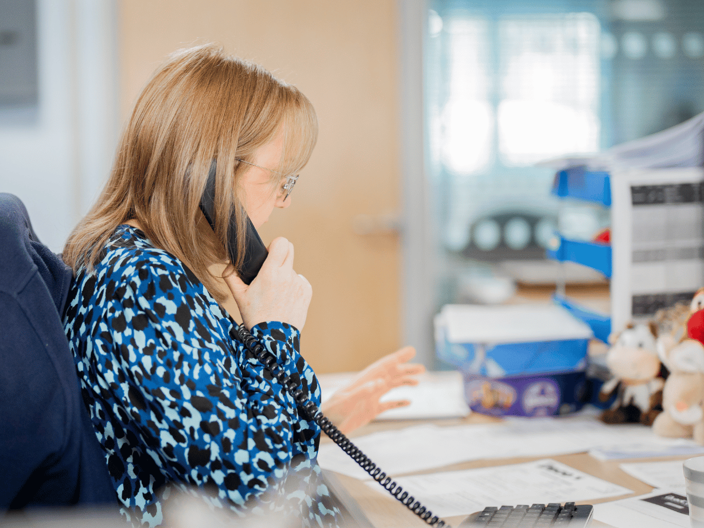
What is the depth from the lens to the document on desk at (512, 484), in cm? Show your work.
Opposite edges: (395, 478), (629, 493)
Actual size across the view: about 31.8 cm
Apparent size = sqrt((629 - 395)^2 + (493 - 478)^2) = 234 px
Focal length: about 780 px
Distance = focal length * actual size / apparent size = 780 * 31.8 / 234 = 106.0 cm
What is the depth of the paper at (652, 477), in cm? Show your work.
Opposite edges: (621, 469), (682, 469)
Actual size across the view: about 8.7 cm
Apparent size = 682 - 621 = 61 px
Distance = focal length * actual size / apparent size = 780 * 8.7 / 61 = 111.2 cm
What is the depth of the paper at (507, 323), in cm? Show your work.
Opposite edges: (446, 327), (587, 325)
Actual size across the view: about 26.9 cm
Apparent size = sqrt((587 - 446)^2 + (327 - 325)^2) = 141 px
Distance = focal length * actual size / apparent size = 780 * 26.9 / 141 = 148.8 cm
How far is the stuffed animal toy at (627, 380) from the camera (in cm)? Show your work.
Opposite edges: (645, 323), (624, 422)
Actual size across the view: about 17.2 cm
Apparent size = sqrt((645 - 624)^2 + (422 - 323)^2) = 101 px
Distance = focal length * actual size / apparent size = 780 * 17.2 / 101 = 132.8 cm
